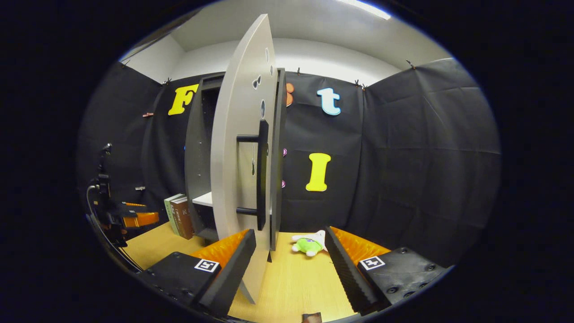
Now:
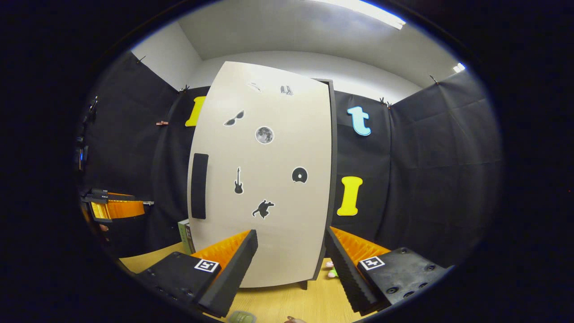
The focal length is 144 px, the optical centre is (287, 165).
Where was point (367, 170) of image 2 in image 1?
[336, 148]
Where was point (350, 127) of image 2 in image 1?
[319, 107]
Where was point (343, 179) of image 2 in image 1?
[311, 155]
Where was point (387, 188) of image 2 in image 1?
[357, 166]
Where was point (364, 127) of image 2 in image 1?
[334, 107]
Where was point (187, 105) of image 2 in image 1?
[169, 96]
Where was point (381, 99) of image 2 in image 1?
[356, 81]
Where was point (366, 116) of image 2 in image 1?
[336, 97]
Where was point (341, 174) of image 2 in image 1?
[308, 150]
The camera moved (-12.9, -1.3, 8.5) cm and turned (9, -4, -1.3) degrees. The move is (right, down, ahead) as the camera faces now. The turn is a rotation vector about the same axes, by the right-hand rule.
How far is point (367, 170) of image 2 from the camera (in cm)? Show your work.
In image 1: (336, 148)
Lens distortion: too large to triangulate
Depth ≈ 87.7 cm
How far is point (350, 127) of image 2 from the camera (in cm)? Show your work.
In image 1: (319, 107)
Lens distortion: too large to triangulate
Depth ≈ 90.2 cm
